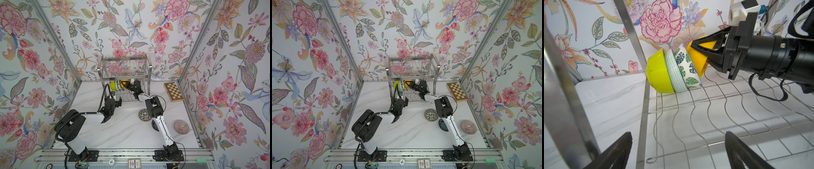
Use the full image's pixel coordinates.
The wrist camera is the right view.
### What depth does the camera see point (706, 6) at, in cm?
Looks like 33.8 cm.

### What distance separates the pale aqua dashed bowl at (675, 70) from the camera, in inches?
Its depth is about 8.1 in.

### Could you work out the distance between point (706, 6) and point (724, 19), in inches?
It comes to 3.4 in.

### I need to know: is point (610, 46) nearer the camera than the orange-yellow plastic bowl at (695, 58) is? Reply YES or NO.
NO

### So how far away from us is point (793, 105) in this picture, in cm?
23.8 cm.

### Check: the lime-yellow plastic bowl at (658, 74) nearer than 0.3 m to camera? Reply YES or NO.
YES

